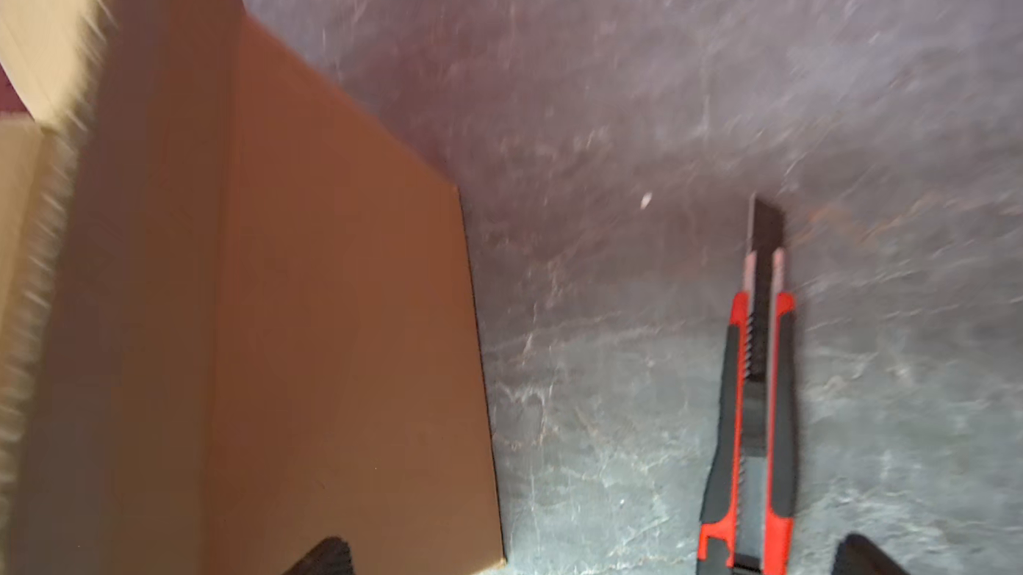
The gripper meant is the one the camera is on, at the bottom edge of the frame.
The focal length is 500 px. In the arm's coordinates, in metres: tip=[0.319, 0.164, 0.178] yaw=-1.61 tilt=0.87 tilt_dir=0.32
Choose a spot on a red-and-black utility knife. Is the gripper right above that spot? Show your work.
Red-and-black utility knife: pixel (747, 508)
Spot straight below the gripper: (706, 508)
Error right in the picture ~ 0.018 m
Error up in the picture ~ 0.000 m
Picture right, in the arm's axes = (cos(yaw), sin(yaw)) = (cos(-1.61), sin(-1.61)) = (-0.039, -0.999)
Picture up, in the arm's axes = (-sin(yaw), cos(yaw)) = (0.999, -0.039)
Move = error right * picture right + error up * picture up = 0.018 * (-0.039, -0.999) + 0.000 * (0.999, -0.039) = (-0.001, -0.018) m
New position = tip + move = (0.319, 0.164) + (-0.001, -0.018) = (0.318, 0.146) m
Distance to move = sqrt((-0.001)**2 + (-0.018)**2) = 0.018 m
Lined up (within 0.02 m)? 0.018 < 0.02, so yes
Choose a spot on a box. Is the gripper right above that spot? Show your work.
Box: pixel (95, 545)
Spot straight below the gripper: (706, 508)
Error right in the picture ~ -0.090 m
Error up in the picture ~ 0.003 m
Picture right, in the arm's axes = (cos(yaw), sin(yaw)) = (cos(-1.61), sin(-1.61)) = (-0.039, -0.999)
Picture up, in the arm's axes = (-sin(yaw), cos(yaw)) = (0.999, -0.039)
Move = error right * picture right + error up * picture up = -0.090 * (-0.039, -0.999) + 0.003 * (0.999, -0.039) = (0.007, 0.090) m
New position = tip + move = (0.319, 0.164) + (0.007, 0.090) = (0.326, 0.254) m
Distance to move = sqrt(0.007**2 + 0.090**2) = 0.090 m
Lined up (within 0.02 m)? 0.090 >= 0.02, so no
